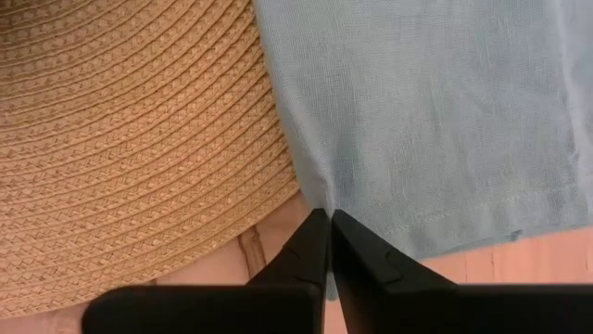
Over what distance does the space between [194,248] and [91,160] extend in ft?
0.163

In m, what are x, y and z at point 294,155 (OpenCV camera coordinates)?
(-0.002, -0.005, 0.118)

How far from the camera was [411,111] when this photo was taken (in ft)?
0.409

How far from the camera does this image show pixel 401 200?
12.5 centimetres

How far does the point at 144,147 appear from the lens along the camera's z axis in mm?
111

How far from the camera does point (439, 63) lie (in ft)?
0.408

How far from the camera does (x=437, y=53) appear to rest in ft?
0.406

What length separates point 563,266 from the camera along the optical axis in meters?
0.141

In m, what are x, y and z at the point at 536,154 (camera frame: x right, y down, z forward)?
(0.106, -0.007, 0.132)

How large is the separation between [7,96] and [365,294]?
13.4 centimetres

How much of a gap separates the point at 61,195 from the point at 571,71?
21.2cm

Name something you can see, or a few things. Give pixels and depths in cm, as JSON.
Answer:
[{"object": "mat", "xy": [130, 139], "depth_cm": 11.0}]

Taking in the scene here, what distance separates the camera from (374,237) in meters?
0.080

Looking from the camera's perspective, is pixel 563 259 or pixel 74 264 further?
pixel 563 259

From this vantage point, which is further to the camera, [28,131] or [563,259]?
[563,259]

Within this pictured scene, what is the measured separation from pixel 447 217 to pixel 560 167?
0.058 m

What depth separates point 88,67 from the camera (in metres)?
0.107
